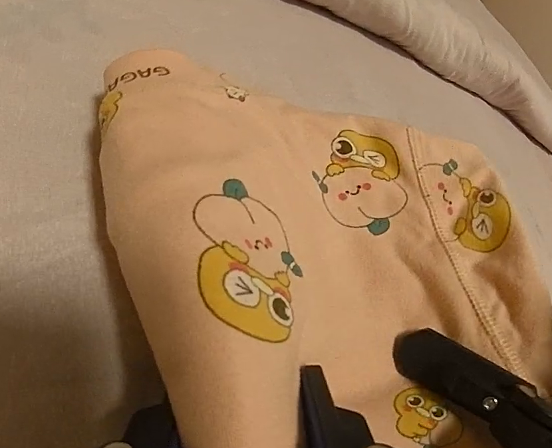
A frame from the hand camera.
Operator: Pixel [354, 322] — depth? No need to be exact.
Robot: 14cm or so.
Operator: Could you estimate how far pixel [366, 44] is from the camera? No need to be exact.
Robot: 37cm, roughly.
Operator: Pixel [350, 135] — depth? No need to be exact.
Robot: Pixel [350, 135] sits about 19cm away.
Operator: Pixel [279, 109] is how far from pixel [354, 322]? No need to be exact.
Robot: Estimated: 10cm.
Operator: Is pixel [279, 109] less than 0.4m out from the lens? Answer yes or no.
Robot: Yes.
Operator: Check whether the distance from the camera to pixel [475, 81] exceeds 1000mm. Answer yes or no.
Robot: No.
